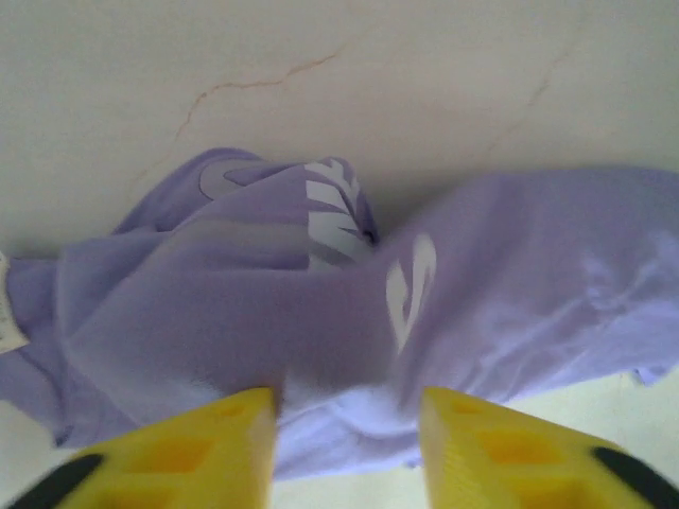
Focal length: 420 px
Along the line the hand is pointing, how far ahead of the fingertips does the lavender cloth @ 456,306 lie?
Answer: 10.8 centimeters along the approach axis.
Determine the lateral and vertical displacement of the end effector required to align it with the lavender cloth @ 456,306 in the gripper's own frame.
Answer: The gripper should go 5.6 centimeters right and 4.3 centimeters down.
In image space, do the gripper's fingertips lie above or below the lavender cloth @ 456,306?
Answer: The gripper's fingertips appear below the lavender cloth @ 456,306 in the picture.
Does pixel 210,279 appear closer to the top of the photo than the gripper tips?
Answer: Yes.
